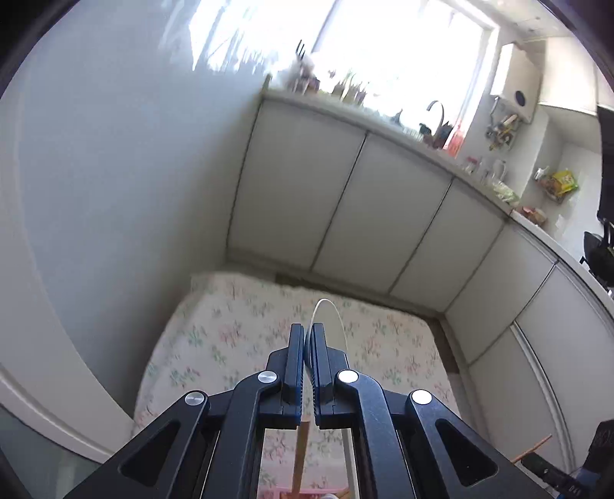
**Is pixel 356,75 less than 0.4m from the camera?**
no

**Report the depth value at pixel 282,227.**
0.970m

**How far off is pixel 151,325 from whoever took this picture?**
0.473m

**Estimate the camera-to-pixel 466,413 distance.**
0.737m

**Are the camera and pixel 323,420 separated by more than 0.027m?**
yes

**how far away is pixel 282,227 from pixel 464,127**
1.372m

